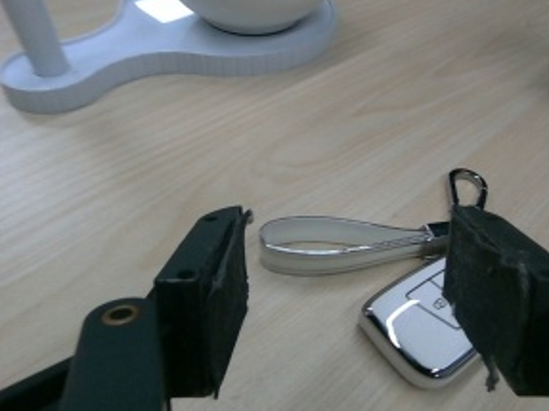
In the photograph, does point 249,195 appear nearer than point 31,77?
Yes

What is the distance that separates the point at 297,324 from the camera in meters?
0.166

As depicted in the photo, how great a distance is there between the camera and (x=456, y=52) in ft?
1.019

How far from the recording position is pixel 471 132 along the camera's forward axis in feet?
0.815

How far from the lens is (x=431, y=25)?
0.337 m

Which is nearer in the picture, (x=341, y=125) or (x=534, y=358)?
(x=534, y=358)

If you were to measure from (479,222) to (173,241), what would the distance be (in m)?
0.141

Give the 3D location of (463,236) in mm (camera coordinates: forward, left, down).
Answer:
(89, -42, 7)

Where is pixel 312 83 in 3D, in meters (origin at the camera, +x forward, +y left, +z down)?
(0.281, -0.027, -0.083)

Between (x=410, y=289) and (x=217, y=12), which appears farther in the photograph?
(x=217, y=12)

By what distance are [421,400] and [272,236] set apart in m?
0.085

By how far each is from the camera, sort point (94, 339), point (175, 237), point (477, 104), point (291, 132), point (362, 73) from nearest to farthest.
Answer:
1. point (94, 339)
2. point (175, 237)
3. point (291, 132)
4. point (477, 104)
5. point (362, 73)

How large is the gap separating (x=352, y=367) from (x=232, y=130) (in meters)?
0.151

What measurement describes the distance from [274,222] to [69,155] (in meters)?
0.126

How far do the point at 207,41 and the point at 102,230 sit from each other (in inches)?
6.15

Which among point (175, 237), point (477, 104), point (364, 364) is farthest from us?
point (477, 104)

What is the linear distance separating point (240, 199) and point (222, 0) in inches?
5.36

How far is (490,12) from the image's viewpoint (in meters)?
0.358

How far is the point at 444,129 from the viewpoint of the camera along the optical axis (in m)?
0.251

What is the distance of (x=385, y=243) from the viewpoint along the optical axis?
6.91 inches

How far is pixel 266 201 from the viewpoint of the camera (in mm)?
211

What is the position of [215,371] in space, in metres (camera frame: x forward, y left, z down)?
(0.075, 0.010, 0.030)

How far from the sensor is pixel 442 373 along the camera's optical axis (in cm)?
13.7
